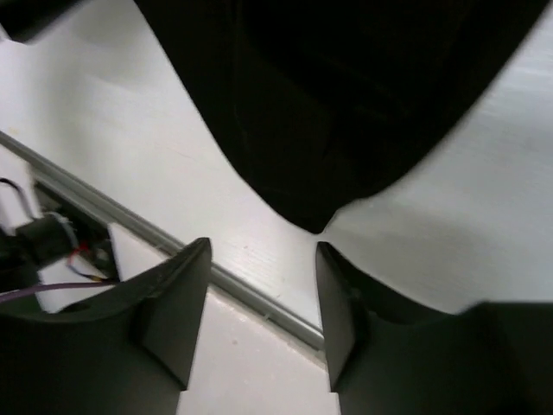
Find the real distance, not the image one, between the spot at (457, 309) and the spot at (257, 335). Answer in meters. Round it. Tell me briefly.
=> As the crow flies, the spot at (457, 309) to the spot at (257, 335) is 0.18 m.
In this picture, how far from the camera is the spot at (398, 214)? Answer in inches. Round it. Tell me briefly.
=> The spot at (398, 214) appears at a camera distance of 7 in.
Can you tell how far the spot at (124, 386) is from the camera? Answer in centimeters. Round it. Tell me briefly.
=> The depth of the spot at (124, 386) is 7 cm.
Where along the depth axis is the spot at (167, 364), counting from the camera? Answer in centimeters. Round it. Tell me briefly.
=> The range from the camera to the spot at (167, 364) is 10 cm.
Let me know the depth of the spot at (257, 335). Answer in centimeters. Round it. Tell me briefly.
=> The z-distance from the camera to the spot at (257, 335) is 30 cm.
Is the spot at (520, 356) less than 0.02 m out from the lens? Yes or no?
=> No.
